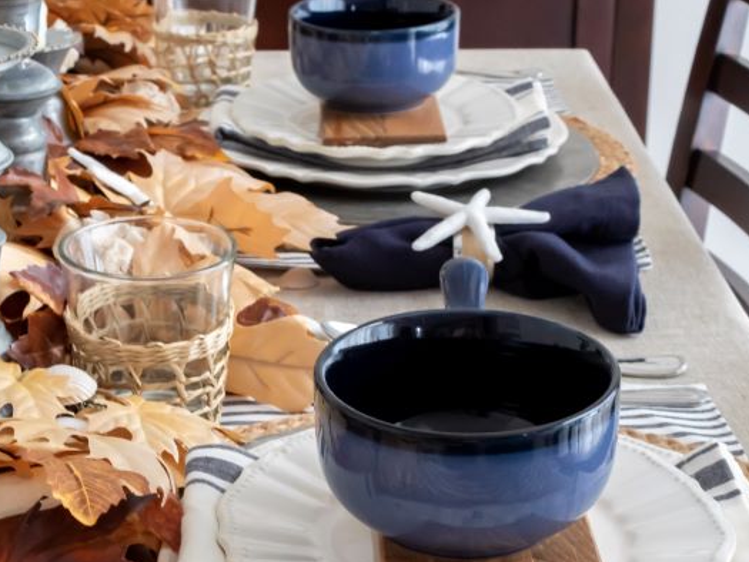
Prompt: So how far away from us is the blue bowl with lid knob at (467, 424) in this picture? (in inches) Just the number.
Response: 46.1

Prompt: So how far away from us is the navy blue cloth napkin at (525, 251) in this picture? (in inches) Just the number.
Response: 59.5

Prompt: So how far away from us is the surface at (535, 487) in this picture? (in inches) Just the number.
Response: 41.9

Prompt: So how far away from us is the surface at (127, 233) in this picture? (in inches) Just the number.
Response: 53.7

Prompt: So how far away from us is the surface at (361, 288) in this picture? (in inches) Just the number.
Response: 61.2

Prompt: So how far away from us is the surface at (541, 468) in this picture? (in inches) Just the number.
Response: 41.8

